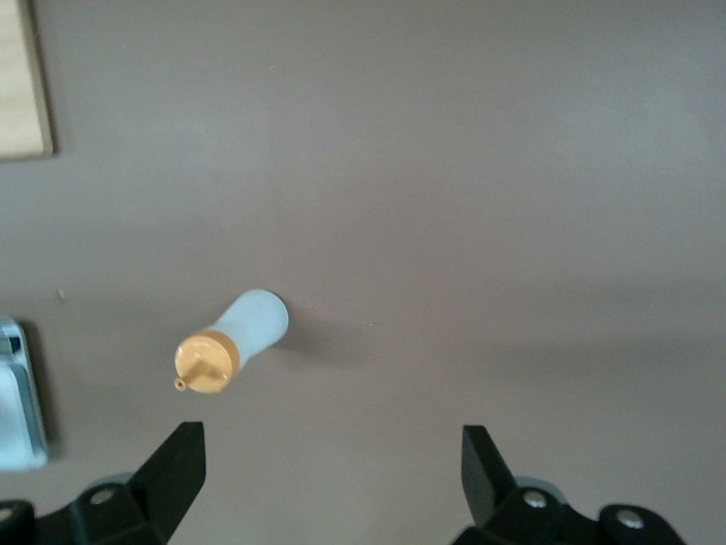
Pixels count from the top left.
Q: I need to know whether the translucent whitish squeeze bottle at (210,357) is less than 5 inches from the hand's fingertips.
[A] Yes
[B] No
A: [B] No
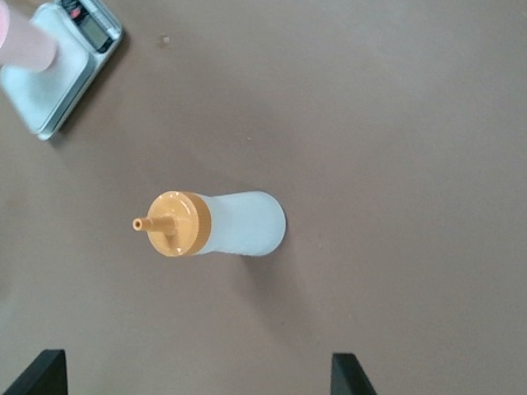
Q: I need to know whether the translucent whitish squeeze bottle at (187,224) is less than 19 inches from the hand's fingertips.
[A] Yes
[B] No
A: [A] Yes
